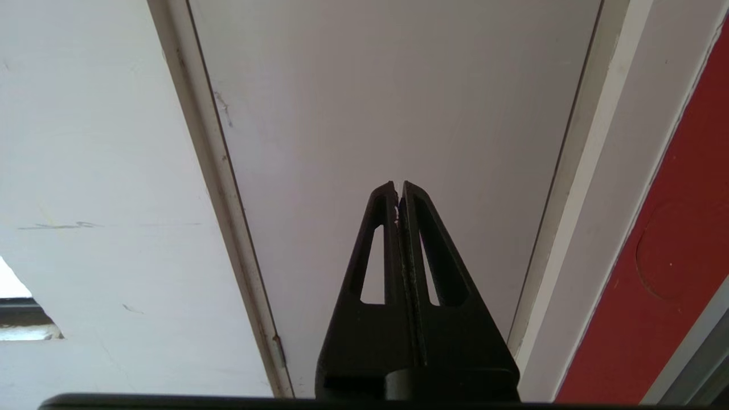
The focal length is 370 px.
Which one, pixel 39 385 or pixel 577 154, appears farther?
pixel 39 385

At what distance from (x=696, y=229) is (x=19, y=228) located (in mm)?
1040

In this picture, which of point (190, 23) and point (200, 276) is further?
point (200, 276)

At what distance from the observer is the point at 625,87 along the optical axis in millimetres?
477

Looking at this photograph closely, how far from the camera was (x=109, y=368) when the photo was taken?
868 millimetres

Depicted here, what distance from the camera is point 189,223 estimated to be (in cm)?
62.1

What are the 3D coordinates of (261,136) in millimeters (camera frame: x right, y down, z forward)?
(-161, -111, 561)

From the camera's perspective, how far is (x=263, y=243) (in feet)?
2.219

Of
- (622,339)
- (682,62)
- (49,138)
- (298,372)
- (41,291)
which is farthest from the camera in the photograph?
(298,372)

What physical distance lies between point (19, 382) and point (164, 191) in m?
0.786

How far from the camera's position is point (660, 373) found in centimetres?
53.4

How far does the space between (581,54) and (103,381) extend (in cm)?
120.1

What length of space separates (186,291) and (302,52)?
505mm

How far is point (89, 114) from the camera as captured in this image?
517 millimetres

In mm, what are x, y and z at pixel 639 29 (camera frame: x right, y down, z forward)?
(330, -218, 445)

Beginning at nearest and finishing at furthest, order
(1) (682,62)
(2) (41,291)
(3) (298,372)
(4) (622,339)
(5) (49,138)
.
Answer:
(1) (682,62), (5) (49,138), (4) (622,339), (2) (41,291), (3) (298,372)

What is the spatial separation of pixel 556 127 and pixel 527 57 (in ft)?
0.389

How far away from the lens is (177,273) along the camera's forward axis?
0.688 m

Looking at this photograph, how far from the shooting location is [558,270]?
657 mm

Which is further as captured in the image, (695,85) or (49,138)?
(49,138)

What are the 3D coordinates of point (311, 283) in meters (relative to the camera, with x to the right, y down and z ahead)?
(-0.111, 0.147, 0.733)

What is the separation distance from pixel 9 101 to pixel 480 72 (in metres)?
0.656

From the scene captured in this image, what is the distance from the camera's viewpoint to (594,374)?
2.298 feet
